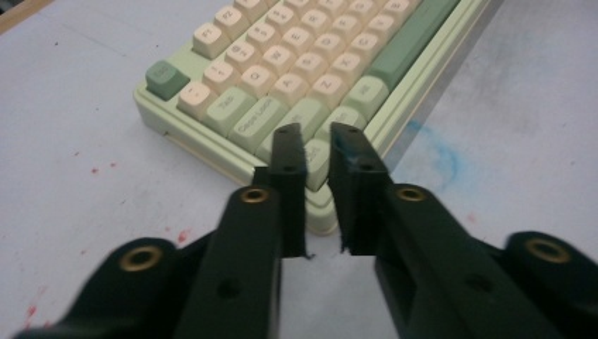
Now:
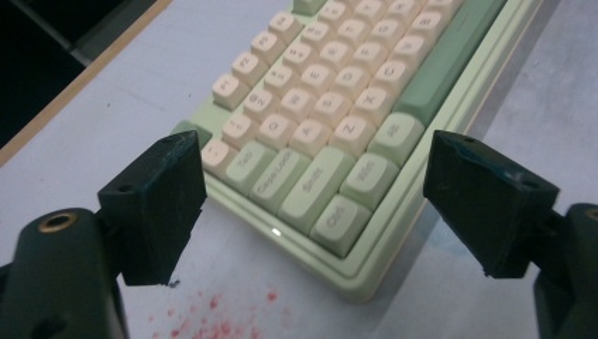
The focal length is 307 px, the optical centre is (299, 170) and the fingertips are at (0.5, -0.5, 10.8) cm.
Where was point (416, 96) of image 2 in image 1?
[385, 65]
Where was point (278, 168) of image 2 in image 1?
[259, 112]
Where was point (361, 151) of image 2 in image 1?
[336, 104]
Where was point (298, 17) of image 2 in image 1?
out of view
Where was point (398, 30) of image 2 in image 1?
[372, 9]
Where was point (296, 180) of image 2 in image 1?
[276, 123]
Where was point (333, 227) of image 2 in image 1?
[310, 163]
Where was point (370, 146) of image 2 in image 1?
[344, 100]
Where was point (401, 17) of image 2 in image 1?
out of view
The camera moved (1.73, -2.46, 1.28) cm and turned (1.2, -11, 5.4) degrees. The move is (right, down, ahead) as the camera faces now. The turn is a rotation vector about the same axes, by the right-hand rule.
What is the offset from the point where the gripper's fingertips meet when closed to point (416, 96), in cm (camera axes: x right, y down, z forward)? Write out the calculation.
Same point in image 1: (385, 65)
Lens distortion: small
Corrected for the turn = (385, 65) rotated by (-1.2, 11, -5.4) degrees = (441, 54)
Disparity in y = 54 - 96 = -42 px
Pixels from centre = 54 - 170 = -116 px
Depth = (focal length * move down - pixels from centre * move ahead) / disparity = (307 * (-2.46) - (-116) * 1.28) / (-42) = (-755.22 - (-148.48)) / (-42) = -606.74 / (-42) = 14.4 cm
Right of the camera = (x - centre x) * depth / focal length = (416 - 299) * 14.4 / 307 = 5.5 cm
Down from the camera = (y - centre y) * depth / focal length = (96 - 170) * 14.4 / 307 = -3.5 cm
From the fingertips = (right, down, depth) - fingertips = (5.5, -3.5, 14.4) - (0.5, -0.5, 10.8) = (5.0, -3.0, 3.6) cm
Would the fingertips close on that exact spot? no
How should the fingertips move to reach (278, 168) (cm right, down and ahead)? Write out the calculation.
Same point in image 1: (259, 112)
Lens distortion: small
Corrected for the turn = (259, 112) rotated by (-1.2, 11, -5.4) degrees = (313, 120)
Disparity in y = 120 - 168 = -48 px
Pixels from centre = 120 - 170 = -50 px
Depth = (focal length * move down - pixels from centre * move ahead) / disparity = (307 * (-2.46) - (-50) * 1.28) / (-48) = (-755.22 - (-64)) / (-48) = -691.22 / (-48) = 14.4 cm
Right of the camera = (x - centre x) * depth / focal length = (278 - 299) * 14.4 / 307 = -1.0 cm
Down from the camera = (y - centre y) * depth / focal length = (168 - 170) * 14.4 / 307 = -0.1 cm
From the fingertips = (right, down, depth) - fingertips = (-1.0, -0.1, 14.4) - (0.5, -0.5, 10.8) = (-1.5, 0.4, 3.6) cm
Would the fingertips close on that exact spot? no
